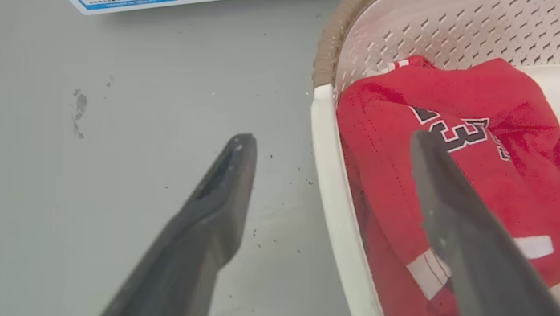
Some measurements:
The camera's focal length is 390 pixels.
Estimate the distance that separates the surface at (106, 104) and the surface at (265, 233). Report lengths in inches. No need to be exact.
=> Roughly 8 in.
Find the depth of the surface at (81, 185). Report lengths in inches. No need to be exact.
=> Estimated at 15 in.
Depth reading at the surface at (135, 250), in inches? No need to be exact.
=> Around 14 in.
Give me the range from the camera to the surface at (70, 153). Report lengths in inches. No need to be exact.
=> Approximately 15 in.
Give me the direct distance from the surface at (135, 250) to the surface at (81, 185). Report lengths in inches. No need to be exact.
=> My estimate is 3 in.
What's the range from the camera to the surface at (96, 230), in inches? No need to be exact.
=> Roughly 14 in.
